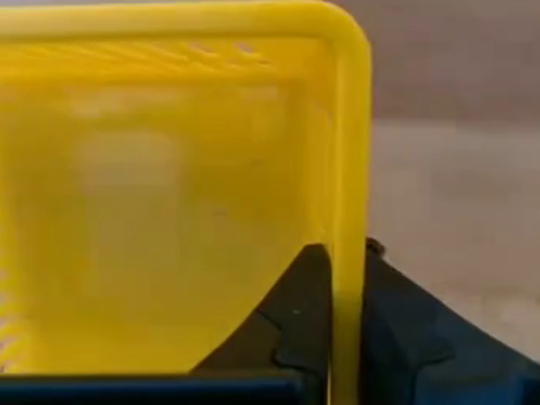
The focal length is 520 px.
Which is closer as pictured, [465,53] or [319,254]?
[319,254]

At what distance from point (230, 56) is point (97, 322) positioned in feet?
0.294

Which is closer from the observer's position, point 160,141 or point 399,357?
point 399,357

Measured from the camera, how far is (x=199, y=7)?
71mm

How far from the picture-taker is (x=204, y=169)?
0.144 m

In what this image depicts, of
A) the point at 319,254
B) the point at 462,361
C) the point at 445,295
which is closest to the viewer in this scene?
the point at 462,361

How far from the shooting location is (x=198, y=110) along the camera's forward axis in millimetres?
140

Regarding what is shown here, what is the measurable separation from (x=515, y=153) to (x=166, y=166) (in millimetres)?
98

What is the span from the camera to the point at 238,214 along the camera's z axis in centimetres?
14.7

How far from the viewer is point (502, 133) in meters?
0.143

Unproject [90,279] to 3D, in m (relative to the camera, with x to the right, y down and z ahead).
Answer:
(-0.053, 0.023, 0.156)

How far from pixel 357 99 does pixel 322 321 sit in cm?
3.1

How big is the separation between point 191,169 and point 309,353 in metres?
0.089

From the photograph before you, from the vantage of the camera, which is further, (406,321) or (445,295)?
(445,295)

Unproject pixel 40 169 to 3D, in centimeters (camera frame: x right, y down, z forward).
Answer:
(-6.4, -0.9, 14.8)

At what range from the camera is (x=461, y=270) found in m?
0.156

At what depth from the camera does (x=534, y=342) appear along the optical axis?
6.43 inches

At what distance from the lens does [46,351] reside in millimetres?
164

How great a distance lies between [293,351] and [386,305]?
2.0cm

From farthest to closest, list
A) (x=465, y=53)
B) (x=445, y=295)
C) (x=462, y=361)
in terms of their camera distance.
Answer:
1. (x=445, y=295)
2. (x=465, y=53)
3. (x=462, y=361)

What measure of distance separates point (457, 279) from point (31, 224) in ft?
0.419

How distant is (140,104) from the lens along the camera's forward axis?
140 mm

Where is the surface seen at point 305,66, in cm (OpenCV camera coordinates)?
(0.9, -3.5, 13.1)
